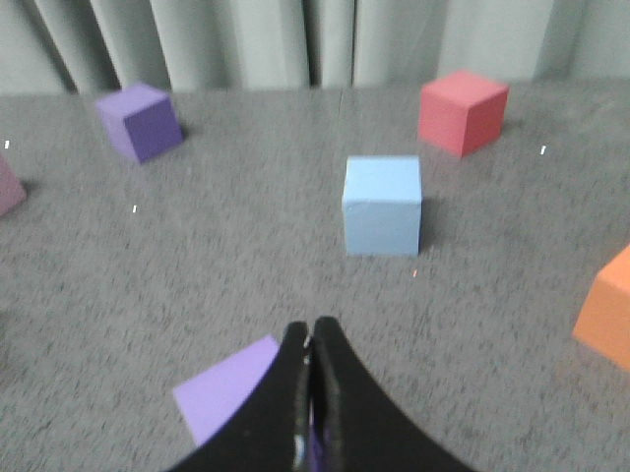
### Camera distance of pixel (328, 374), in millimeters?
The camera is 88 millimeters from pixel (328, 374).

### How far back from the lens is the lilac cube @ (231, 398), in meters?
Depth: 0.257 meters.

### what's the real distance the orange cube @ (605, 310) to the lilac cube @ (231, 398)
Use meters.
Around 0.232 meters.

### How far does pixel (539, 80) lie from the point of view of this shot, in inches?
Somewhere near 24.3 inches.

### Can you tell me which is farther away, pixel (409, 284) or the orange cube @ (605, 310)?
My answer is pixel (409, 284).

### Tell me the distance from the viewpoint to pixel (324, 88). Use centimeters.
64.9 centimeters or so.

